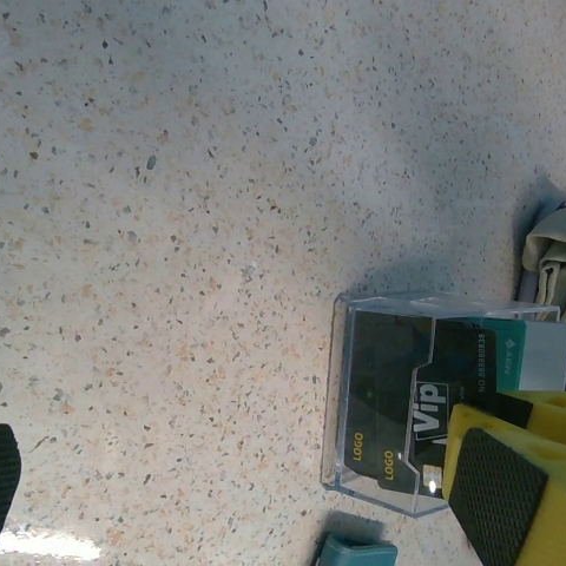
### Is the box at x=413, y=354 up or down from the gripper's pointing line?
down

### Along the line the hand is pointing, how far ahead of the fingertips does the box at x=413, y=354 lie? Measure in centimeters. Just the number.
11.3

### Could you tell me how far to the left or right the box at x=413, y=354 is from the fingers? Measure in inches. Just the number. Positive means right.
3.3

